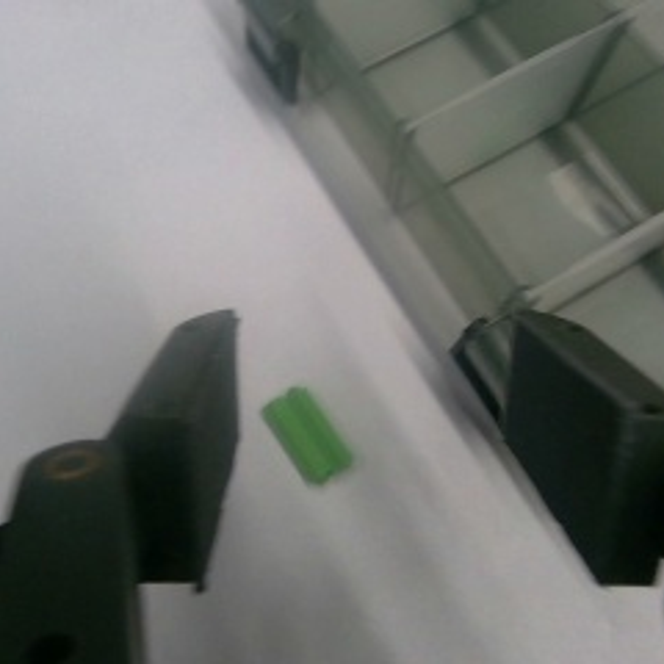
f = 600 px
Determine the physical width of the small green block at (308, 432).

1.4 cm

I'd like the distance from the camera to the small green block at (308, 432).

16.0 cm

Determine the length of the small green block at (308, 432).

2.6 cm

